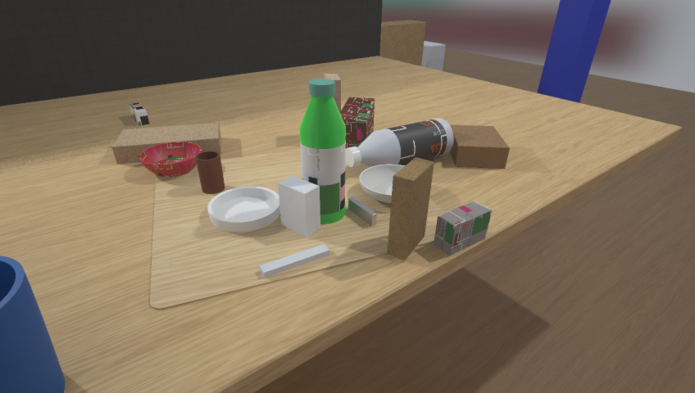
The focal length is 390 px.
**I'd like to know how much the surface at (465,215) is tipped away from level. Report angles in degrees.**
1 degree

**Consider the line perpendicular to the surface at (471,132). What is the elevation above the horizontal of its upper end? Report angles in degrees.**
90 degrees

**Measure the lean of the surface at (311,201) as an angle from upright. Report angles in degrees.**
0 degrees

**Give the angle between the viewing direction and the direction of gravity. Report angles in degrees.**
60 degrees

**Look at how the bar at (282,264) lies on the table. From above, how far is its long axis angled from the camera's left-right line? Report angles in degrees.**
31 degrees

